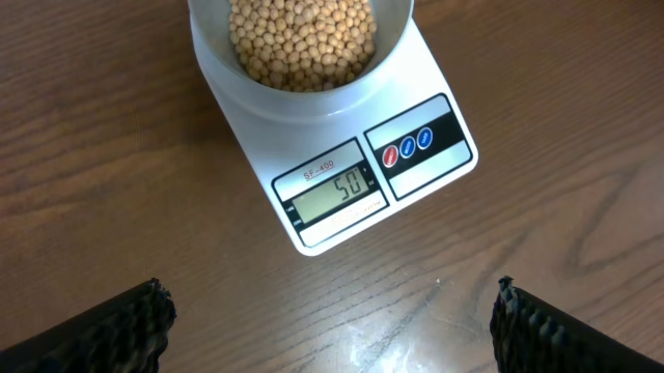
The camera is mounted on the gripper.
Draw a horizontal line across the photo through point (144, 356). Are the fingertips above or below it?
Above.
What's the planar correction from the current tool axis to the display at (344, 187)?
Right by 0.008 metres and down by 0.032 metres.
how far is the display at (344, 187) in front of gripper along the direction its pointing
Approximately 0.143 metres.
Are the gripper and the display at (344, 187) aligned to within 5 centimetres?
Yes.
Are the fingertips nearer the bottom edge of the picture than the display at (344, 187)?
Yes.
